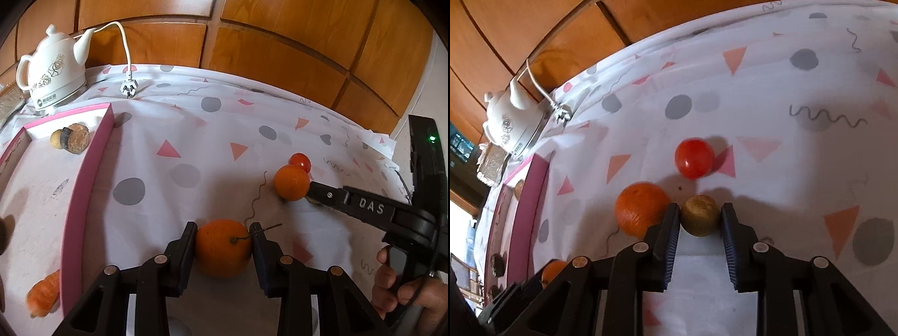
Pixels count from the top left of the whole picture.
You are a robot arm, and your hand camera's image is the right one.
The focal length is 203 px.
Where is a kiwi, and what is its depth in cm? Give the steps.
Location: (700, 215)
Opposite edges: (700, 194), (700, 236)
Size in the image = 236 - 194 = 42 px
True size: about 2.5 cm
Depth = focal length * true size / size in the image = 203 * 2.5 / 42 = 12.1 cm
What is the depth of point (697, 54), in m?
0.246
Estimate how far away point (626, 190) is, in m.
0.128
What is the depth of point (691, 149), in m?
0.138
